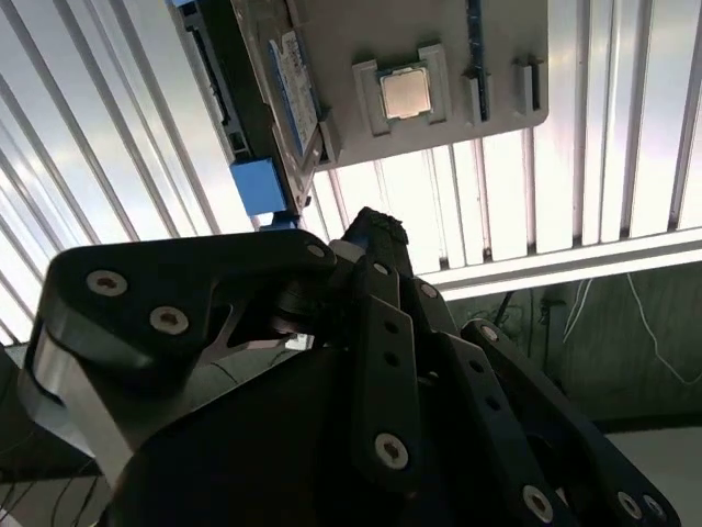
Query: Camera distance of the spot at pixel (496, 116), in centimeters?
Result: ~33cm
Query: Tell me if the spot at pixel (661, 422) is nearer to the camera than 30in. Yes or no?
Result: no
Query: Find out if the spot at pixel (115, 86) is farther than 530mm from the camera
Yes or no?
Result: no
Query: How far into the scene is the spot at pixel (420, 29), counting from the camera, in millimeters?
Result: ~301mm
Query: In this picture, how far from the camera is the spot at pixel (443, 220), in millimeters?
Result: ~386mm
